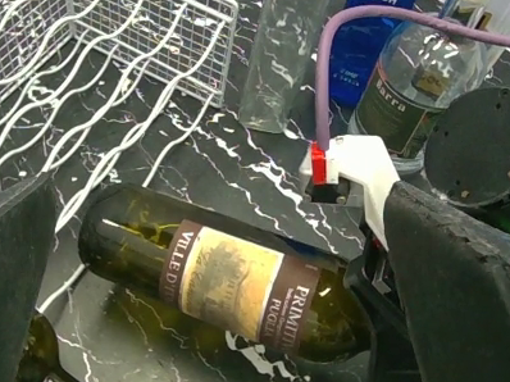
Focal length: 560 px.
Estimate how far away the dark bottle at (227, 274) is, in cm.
37.5
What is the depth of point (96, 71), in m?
0.619
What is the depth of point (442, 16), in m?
0.478
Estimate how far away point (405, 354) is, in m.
0.334
